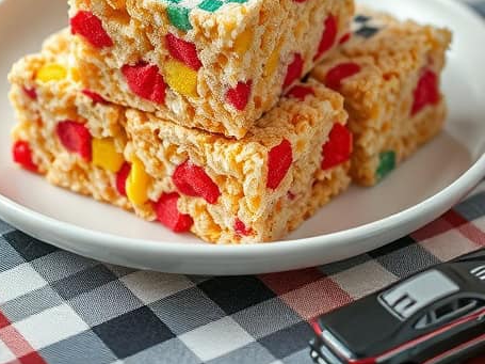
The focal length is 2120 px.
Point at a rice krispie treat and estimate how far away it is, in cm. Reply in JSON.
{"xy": [180, 153], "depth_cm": 48.2}
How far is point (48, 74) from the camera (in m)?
0.502
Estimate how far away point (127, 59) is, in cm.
48.2
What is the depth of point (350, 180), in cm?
50.3
